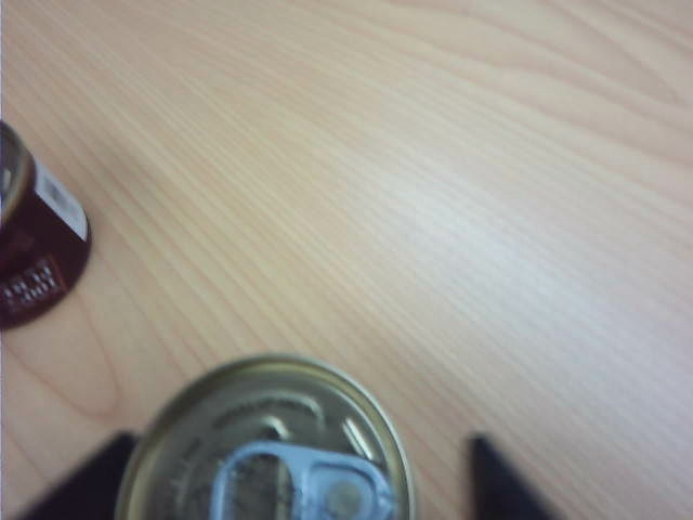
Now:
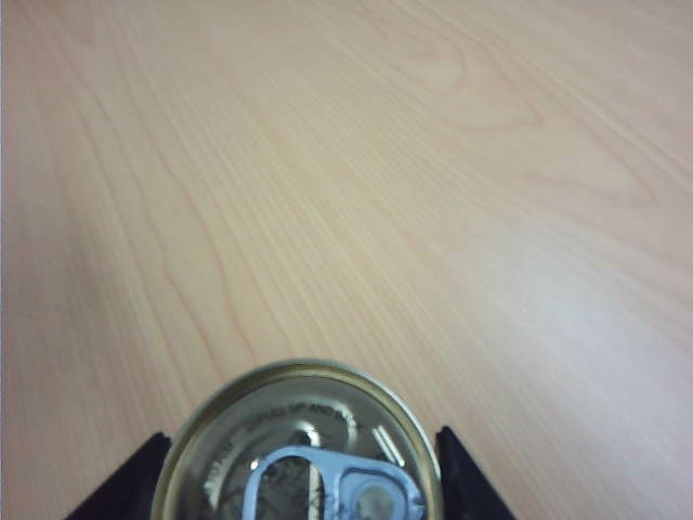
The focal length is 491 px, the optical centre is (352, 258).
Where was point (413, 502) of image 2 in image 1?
moved
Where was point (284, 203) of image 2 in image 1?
out of view
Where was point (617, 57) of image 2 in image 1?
out of view
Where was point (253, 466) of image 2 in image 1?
moved
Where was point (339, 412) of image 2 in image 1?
moved
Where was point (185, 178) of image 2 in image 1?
out of view
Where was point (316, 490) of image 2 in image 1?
moved
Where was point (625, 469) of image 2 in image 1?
[293, 129]
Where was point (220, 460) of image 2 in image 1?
moved
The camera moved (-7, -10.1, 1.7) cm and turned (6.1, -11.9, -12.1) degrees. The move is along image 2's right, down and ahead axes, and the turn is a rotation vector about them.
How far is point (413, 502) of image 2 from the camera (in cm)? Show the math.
In image 1: it moved, so can't triangulate
Depth ≈ 9.1 cm
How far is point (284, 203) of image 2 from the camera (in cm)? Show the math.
In image 1: out of view, so can't triangulate
Depth ≈ 26.8 cm
